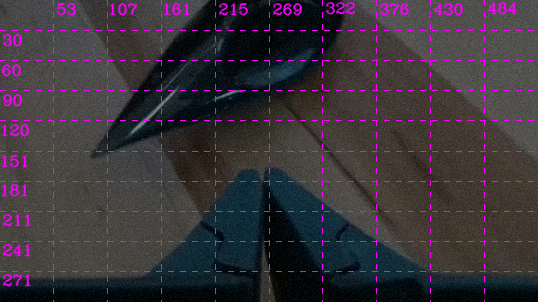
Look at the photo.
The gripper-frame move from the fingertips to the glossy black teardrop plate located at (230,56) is 0.3 inches to the left, 0.8 inches up and 2.1 inches forward.
